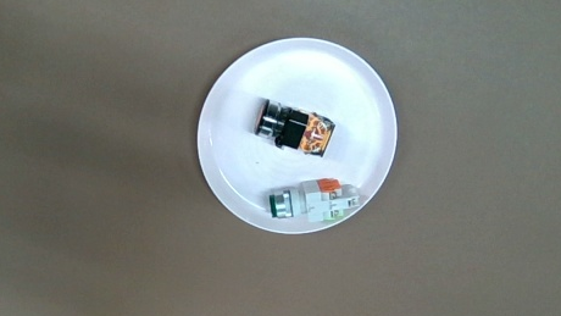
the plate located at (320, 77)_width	0.184 m
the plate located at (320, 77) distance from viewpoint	0.428 m
